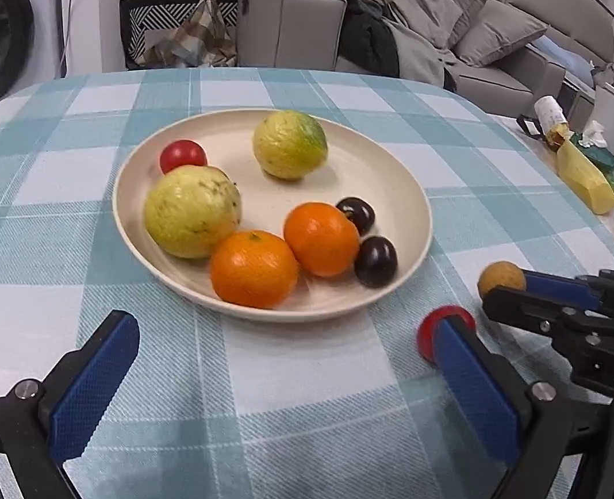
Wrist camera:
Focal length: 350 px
Say the depth of the surface at column 334, row 26. A rough figure will do. Tell me briefly.
Answer:
Its depth is about 82 cm.
what is distance of the surface at column 256, row 81 to the camera
A rough figure will do. Tell me briefly.
Answer:
About 40 cm from the camera.
between the surface at column 128, row 252 and the surface at column 215, row 385 which is further from camera
Tell me briefly.
Answer:
The surface at column 128, row 252, it's more distant.
